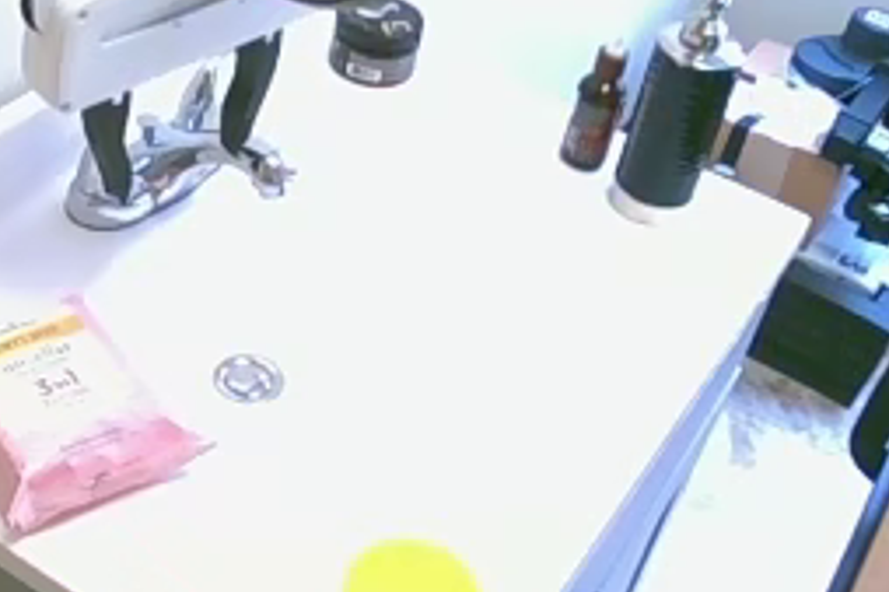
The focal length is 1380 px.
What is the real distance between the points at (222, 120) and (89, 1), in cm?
19.2
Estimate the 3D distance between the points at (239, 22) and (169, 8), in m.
0.055
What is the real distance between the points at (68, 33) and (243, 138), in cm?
19.4
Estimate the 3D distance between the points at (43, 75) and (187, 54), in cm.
8.9
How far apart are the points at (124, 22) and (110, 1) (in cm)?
2.3
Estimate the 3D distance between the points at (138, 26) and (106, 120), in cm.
6.8
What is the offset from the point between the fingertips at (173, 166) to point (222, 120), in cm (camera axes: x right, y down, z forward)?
3.0, -3.1, 1.1
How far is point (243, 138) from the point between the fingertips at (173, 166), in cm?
4.9
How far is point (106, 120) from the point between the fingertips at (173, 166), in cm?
9.3
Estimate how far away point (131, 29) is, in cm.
73.9
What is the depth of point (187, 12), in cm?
75.9
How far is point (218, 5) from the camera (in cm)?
77.2
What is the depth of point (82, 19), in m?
0.709
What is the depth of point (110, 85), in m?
0.758
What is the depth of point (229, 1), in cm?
77.5
